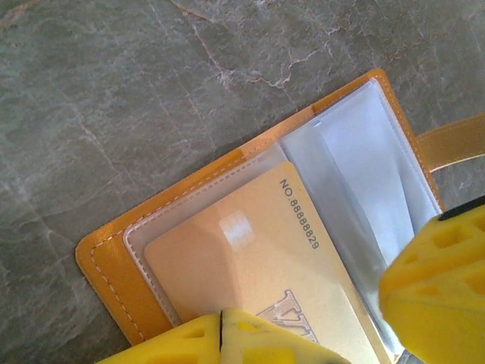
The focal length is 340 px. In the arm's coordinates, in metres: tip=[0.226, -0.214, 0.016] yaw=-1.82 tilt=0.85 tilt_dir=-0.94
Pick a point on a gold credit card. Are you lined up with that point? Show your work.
Gold credit card: at (244, 263)
Where the gripper would land if lowered vertically: (210, 324)
Gap right in the picture ≈ 0.006 m
Gap up in the picture ≈ 0.018 m
Picture right, in the arm's axes = (cos(yaw), sin(yaw)) = (cos(-1.82), sin(-1.82)) = (-0.247, -0.969)
Picture up, in the arm's axes = (-sin(yaw), cos(yaw)) = (0.969, -0.247)
Move = gap right × picture right + gap up × picture up = 0.006 × (-0.247, -0.969) + 0.018 × (0.969, -0.247) = (0.016, -0.010) m
Target = tip + move = (0.226, -0.214) + (0.016, -0.010) = (0.242, -0.224) m
Length of the move = √(0.016² + (-0.010)²) = 0.019 m
Lined up (within 0.02 m)? 0.019 < 0.02, so yes
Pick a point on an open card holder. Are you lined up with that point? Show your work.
Open card holder: at (111, 276)
Where the gripper would land if lowered vertically: (210, 324)
Gap right in the picture ≈ -0.030 m
Gap up in the picture ≈ 0.015 m
Picture right, in the arm's axes = (cos(yaw), sin(yaw)) = (cos(-1.82), sin(-1.82)) = (-0.247, -0.969)
Picture up, in the arm's axes = (-sin(yaw), cos(yaw)) = (0.969, -0.247)
Move = gap right × picture right + gap up × picture up = -0.030 × (-0.247, -0.969) + 0.015 × (0.969, -0.247) = (0.022, 0.025) m
Target = tip + move = (0.226, -0.214) + (0.022, 0.025) = (0.248, -0.189) m
Length of the move = √(0.022² + 0.025²) = 0.033 m
Lined up (within 0.02 m)? 0.033 ≥ 0.02, so no
